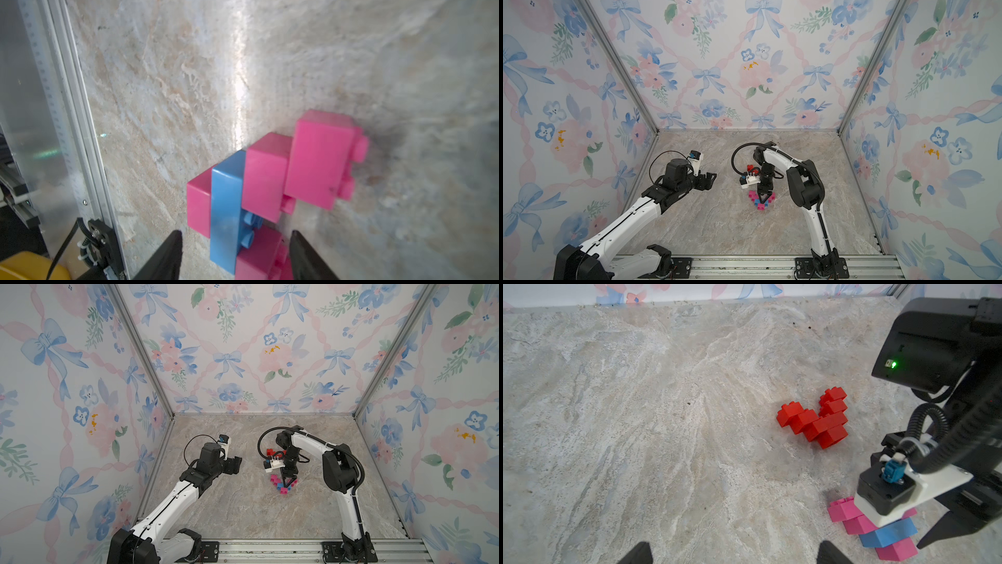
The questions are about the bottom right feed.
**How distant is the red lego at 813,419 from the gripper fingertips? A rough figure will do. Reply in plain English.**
Close to 26 centimetres.

